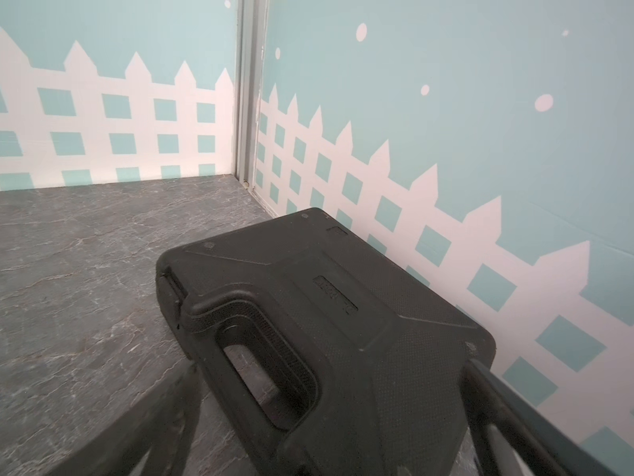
Of the spot at column 372, row 117 and the spot at column 508, row 383, is the latter farther from the camera? Return a boolean.
false
Which has the lower depth value, the spot at column 167, row 330 or the black case located at column 328, row 313?
the black case located at column 328, row 313
Estimate the distance between the camera and the spot at column 394, row 211. A rough figure will do.
30 cm
How far away from the viewer does the spot at column 203, row 344 sit? A rough figure will do.
19 cm
